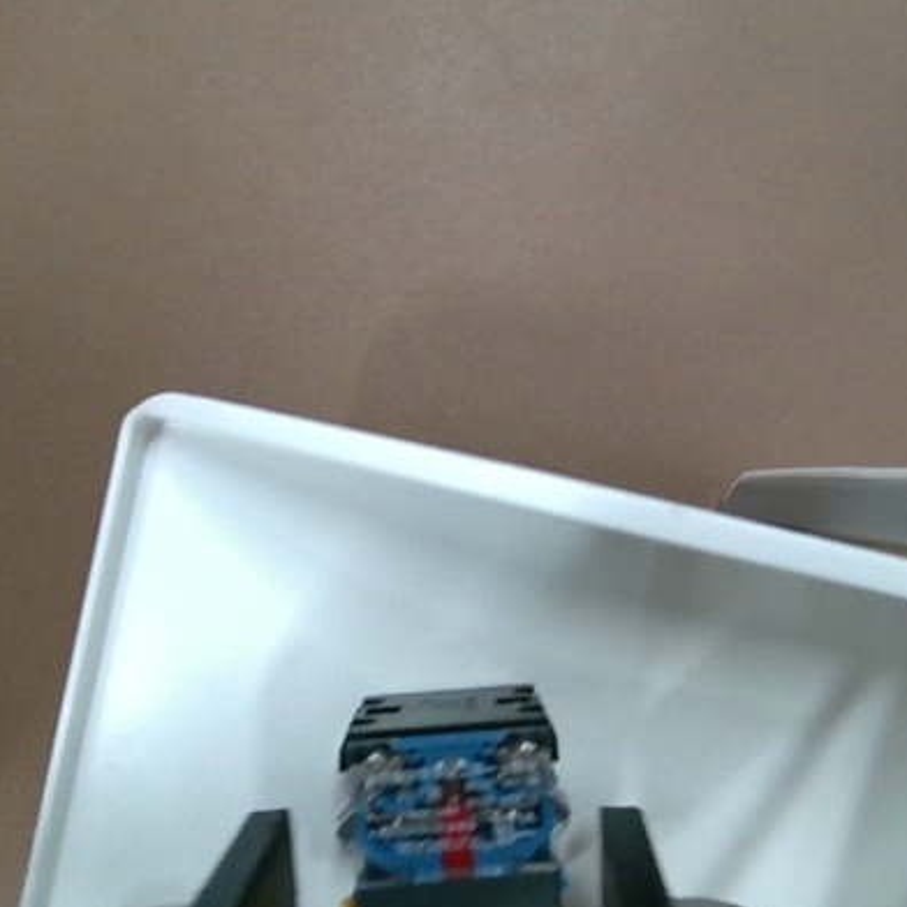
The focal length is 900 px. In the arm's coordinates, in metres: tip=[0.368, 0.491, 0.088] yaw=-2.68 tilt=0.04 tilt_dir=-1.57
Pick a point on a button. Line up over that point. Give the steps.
Button: at (452, 829)
Spot straight below the gripper: (443, 845)
Offset right in the picture ≈ 0.003 m
Offset up in the picture ≈ 0.012 m
Picture right, in the arm's axes = (cos(yaw), sin(yaw)) = (cos(-2.68), sin(-2.68)) = (-0.895, -0.445)
Picture up, in the arm's axes = (-sin(yaw), cos(yaw)) = (0.445, -0.895)
Move = offset right * picture right + offset up * picture up = 0.003 * (-0.895, -0.445) + 0.012 * (0.445, -0.895) = (0.003, -0.012) m
Target = tip + move = (0.368, 0.491) + (0.003, -0.012) = (0.371, 0.479) m
Length of the move = sqrt(0.003^2 + (-0.012)^2) = 0.012 m
Lined up already (within 0.02 m)? 0.012 < 0.02, so yes
